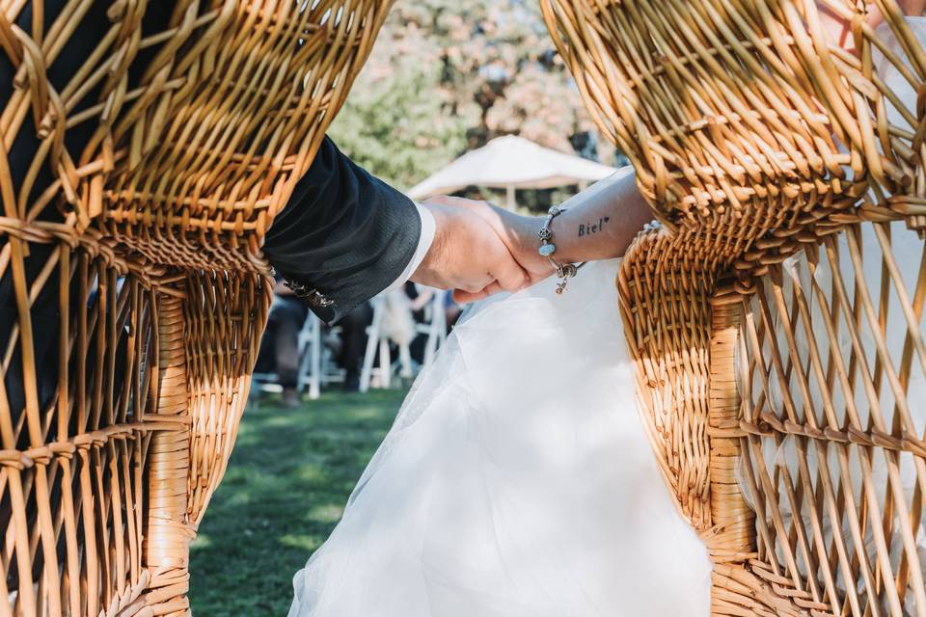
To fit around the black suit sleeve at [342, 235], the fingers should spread 0.14 meters.
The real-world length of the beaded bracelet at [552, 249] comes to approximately 0.09 meters.
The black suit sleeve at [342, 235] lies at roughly 1.15 meters from the camera.
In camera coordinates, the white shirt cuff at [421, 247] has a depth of 1.26 meters.
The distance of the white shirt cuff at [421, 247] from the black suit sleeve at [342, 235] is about 0.13 meters.
